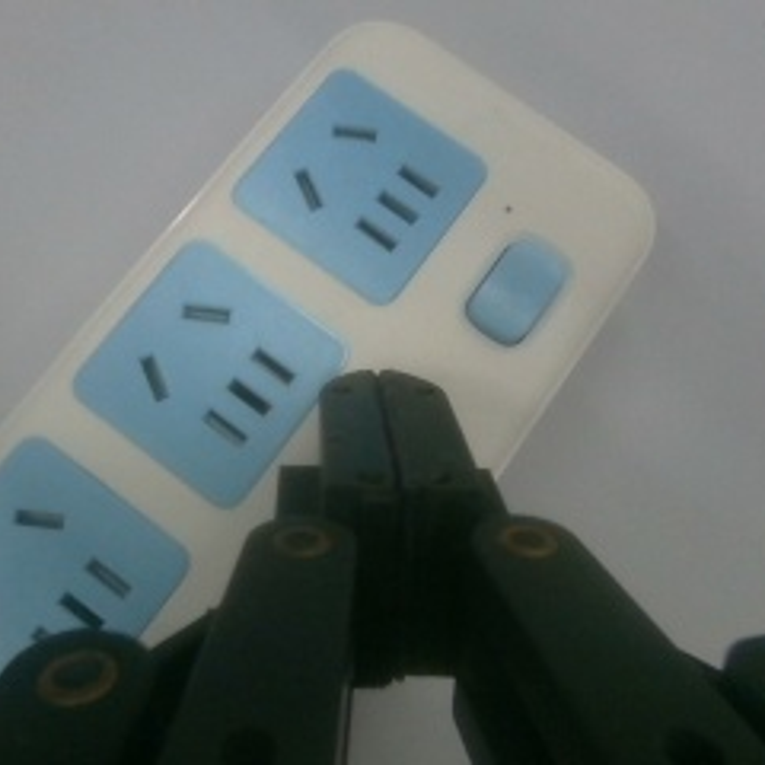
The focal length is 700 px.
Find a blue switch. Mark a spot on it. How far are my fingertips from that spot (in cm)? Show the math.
Where the fingertips would meet: pixel (369, 422), depth ≈ 11.2 cm
Blue switch: pixel (514, 294), depth ≈ 11.1 cm
Ahead = object depth − fingertip depth = 11.1 − 11.2 = -0.1 cm
Right of the fingertips ≈ 2.3 cm
Down from the fingertips ≈ -2.0 cm
Straight-line distance = √(ahead² + right² + down²) = √((-0.1)² + 2.3² + (-2.0)²) = 3.0 cm
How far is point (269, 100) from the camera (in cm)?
15.7
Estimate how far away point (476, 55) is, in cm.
16.1
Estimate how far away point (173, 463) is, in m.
0.107
